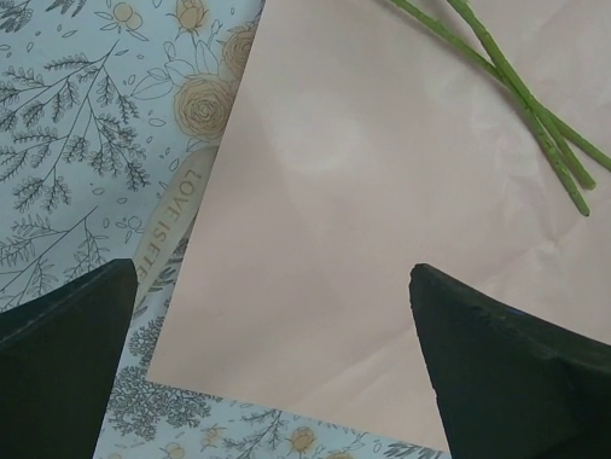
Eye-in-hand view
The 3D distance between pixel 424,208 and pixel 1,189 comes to 270 mm.
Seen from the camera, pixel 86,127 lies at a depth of 275 mm.
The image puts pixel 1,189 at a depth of 276 mm.
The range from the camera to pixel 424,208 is 324 mm.
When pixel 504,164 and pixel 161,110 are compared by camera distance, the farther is pixel 504,164.
